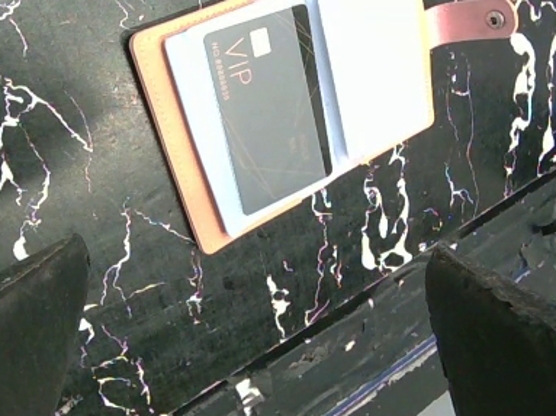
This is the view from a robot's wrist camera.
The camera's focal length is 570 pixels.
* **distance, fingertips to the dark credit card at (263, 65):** 12.0 cm
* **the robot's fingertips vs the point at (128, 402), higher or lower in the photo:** higher
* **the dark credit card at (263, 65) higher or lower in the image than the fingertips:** higher
